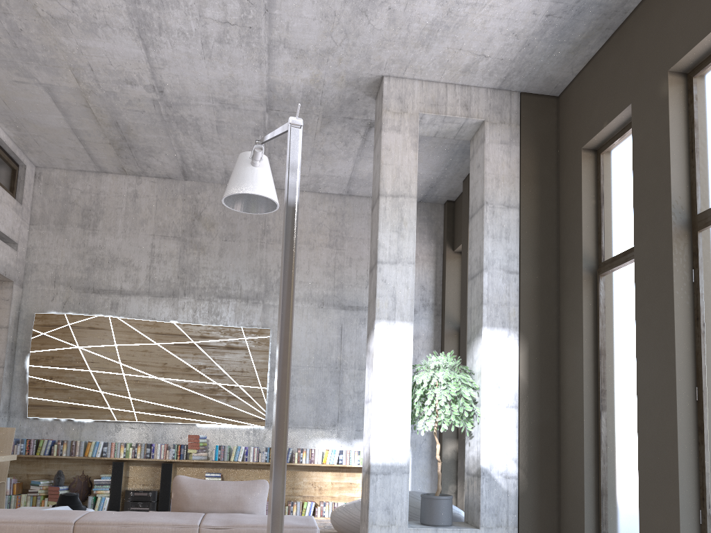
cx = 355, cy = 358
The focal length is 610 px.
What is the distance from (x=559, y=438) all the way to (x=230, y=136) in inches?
222

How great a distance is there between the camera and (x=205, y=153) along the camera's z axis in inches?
339

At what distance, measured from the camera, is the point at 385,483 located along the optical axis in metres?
6.07

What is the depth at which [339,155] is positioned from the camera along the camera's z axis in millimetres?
8530

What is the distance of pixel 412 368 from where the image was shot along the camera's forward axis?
625 cm

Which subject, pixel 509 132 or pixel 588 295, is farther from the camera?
pixel 509 132

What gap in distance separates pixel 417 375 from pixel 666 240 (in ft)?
8.70

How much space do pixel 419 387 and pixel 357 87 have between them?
3430 mm

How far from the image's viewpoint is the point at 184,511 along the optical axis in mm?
3488

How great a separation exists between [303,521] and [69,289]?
287 inches

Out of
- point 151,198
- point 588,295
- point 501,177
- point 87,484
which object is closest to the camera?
point 588,295

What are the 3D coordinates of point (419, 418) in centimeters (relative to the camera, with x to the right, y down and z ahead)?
(70, 66, 671)

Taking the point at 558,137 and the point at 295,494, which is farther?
the point at 295,494

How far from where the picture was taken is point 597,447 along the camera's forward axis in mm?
5891

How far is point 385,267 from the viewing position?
633cm

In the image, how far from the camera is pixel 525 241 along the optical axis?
6.58 meters

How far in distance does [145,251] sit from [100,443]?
296 centimetres

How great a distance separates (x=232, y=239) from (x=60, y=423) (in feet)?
12.3

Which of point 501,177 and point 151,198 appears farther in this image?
point 151,198

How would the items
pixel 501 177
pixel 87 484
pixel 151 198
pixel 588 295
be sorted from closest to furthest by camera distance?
1. pixel 588 295
2. pixel 501 177
3. pixel 87 484
4. pixel 151 198

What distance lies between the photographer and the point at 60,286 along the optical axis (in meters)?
9.12

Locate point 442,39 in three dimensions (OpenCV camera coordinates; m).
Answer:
(0.85, -3.11, 5.94)

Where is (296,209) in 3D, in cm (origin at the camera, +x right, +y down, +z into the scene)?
(-27, -68, 280)
